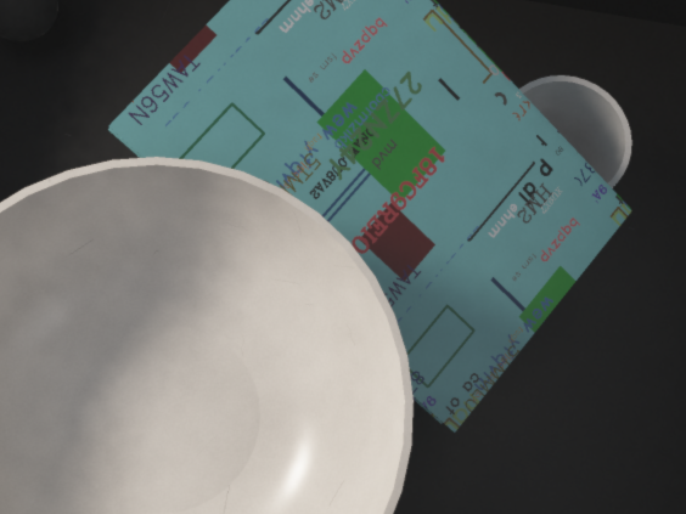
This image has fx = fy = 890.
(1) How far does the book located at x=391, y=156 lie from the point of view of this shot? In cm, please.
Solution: about 36.9 centimetres
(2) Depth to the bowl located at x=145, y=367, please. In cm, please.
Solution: about 35.8 centimetres
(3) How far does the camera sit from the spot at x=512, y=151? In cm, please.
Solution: about 38.4 centimetres
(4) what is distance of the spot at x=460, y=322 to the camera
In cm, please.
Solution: about 38.2 centimetres
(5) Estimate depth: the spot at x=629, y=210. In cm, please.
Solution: about 40.1 centimetres
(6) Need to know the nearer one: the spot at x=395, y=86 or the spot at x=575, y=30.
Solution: the spot at x=395, y=86
